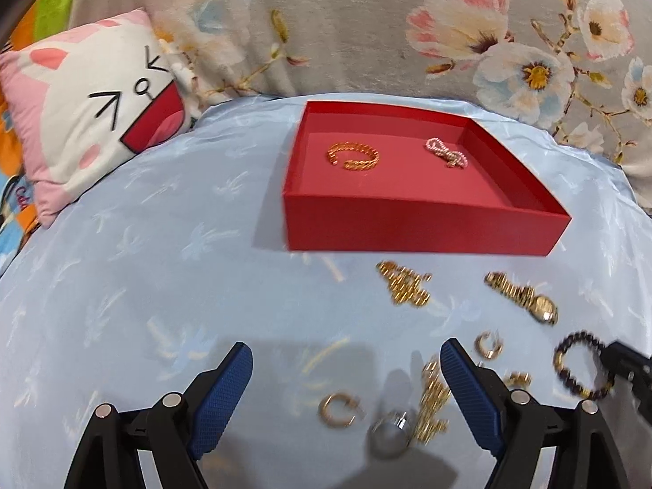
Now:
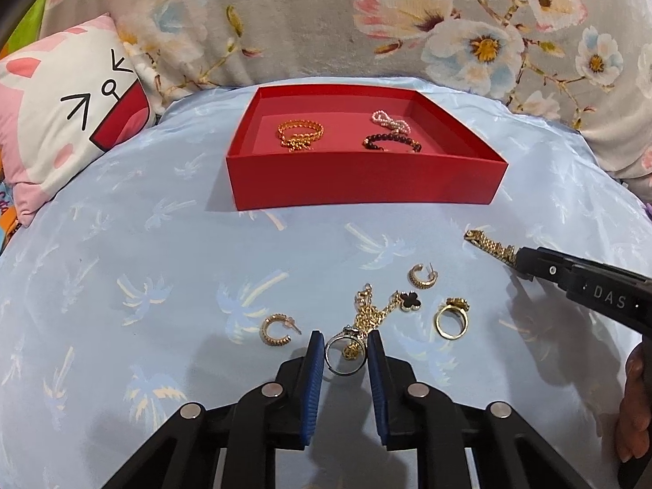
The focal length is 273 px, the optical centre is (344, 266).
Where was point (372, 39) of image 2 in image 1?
[424, 57]
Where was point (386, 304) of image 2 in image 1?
hidden
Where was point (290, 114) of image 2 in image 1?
[339, 133]
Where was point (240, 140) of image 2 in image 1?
[294, 167]
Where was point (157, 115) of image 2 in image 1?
[193, 118]
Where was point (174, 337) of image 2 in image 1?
hidden
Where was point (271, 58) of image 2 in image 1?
[317, 69]
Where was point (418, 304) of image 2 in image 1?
hidden
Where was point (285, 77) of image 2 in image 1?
[332, 91]
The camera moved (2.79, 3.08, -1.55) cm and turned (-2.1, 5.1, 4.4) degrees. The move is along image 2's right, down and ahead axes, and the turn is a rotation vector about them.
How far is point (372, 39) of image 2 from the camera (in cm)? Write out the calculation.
In image 1: (424, 57)
Lens distortion: too large to triangulate
Depth by eye ≈ 37.2 cm
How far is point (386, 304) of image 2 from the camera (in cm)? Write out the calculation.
In image 1: hidden, so can't triangulate
Depth by eye ≈ 15.8 cm
